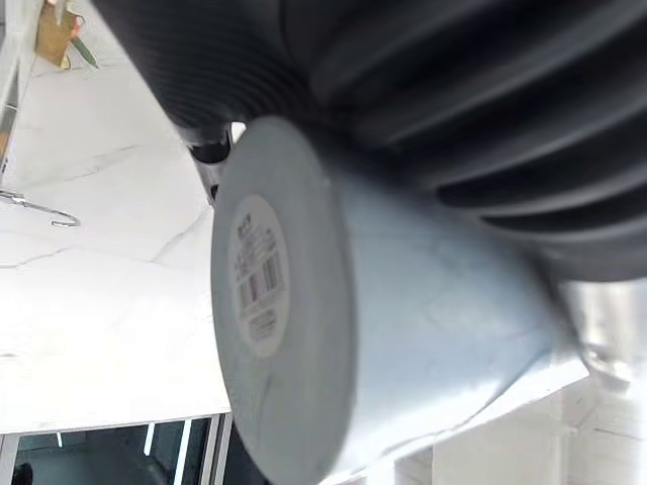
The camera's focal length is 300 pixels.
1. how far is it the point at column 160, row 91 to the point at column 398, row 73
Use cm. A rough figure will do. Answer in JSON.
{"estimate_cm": 6}
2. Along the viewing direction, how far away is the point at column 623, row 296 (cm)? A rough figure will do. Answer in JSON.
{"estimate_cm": 6}
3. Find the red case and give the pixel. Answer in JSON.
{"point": null}
